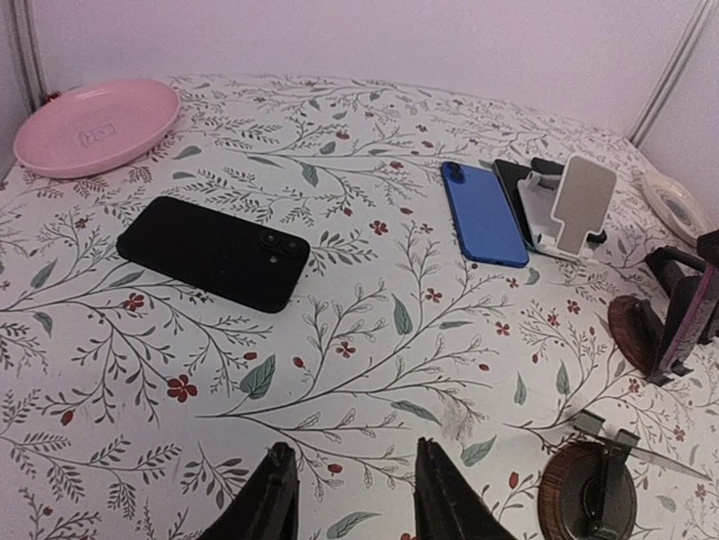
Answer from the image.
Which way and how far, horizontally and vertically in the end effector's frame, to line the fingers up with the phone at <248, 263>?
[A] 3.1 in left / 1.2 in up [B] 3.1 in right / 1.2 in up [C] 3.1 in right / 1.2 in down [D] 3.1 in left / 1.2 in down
D
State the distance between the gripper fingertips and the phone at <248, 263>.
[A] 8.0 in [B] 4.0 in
A
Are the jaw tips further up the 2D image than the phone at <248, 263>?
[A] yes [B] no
B
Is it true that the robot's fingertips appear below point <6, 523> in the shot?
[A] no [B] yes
A
